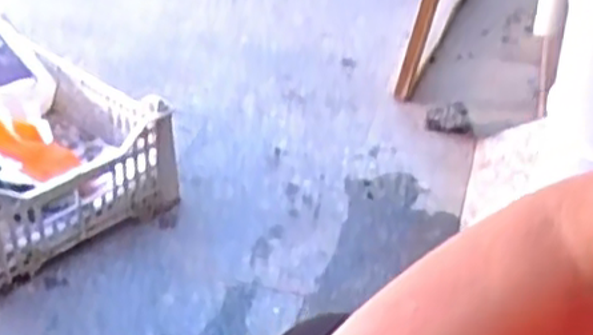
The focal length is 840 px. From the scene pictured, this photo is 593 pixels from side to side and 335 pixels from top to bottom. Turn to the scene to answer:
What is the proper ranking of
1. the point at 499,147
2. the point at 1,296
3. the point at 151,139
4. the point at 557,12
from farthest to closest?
the point at 557,12
the point at 499,147
the point at 151,139
the point at 1,296

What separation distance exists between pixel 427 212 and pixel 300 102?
42.2 cm

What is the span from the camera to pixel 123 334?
1052 millimetres

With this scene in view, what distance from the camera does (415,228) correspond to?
124.9cm

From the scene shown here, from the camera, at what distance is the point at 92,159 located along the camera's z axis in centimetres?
127.4

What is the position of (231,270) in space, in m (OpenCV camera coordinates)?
(-0.091, 0.144, 1.172)

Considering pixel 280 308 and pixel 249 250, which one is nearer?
pixel 280 308

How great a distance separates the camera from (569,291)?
0.319m

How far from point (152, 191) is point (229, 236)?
0.442 ft

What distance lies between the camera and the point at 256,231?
1.244m

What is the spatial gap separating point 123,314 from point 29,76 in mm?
446

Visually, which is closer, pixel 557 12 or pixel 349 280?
pixel 349 280

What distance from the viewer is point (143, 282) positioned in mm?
1128

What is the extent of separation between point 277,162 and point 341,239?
24.4cm

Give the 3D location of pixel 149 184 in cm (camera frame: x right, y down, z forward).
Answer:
(-21.5, 2.6, 123.7)

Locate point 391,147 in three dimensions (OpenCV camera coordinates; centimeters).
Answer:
(17.0, -3.6, 151.4)

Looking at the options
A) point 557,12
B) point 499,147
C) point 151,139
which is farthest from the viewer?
point 557,12

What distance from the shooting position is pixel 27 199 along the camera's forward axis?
3.547 ft

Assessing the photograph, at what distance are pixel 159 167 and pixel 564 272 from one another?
0.976m

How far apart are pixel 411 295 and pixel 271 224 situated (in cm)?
94.5

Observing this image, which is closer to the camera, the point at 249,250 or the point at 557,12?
the point at 249,250

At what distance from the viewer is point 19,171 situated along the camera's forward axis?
120.4cm

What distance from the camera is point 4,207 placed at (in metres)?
1.062
